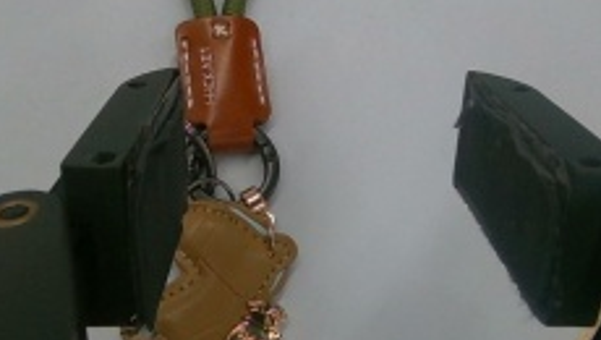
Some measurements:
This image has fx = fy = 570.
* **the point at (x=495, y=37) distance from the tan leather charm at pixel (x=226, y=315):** 13 cm
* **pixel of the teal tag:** can't see any teal tag
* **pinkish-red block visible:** no
